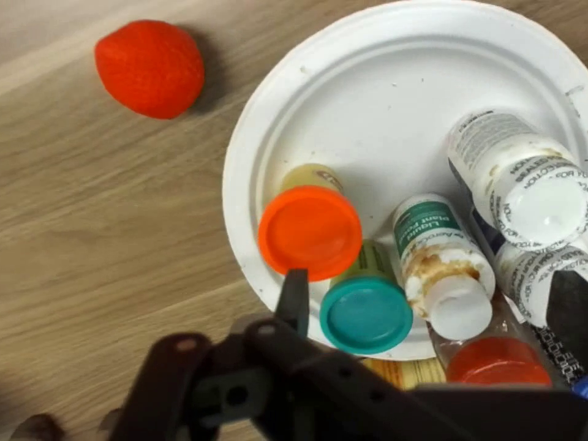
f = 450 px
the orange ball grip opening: 4.5 centimetres
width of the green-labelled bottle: 4.0 centimetres
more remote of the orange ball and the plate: the plate
